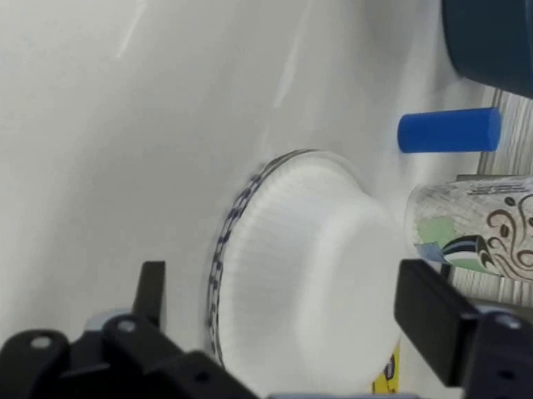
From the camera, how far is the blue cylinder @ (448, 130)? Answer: around 35.2 centimetres
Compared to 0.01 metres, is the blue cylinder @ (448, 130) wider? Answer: yes
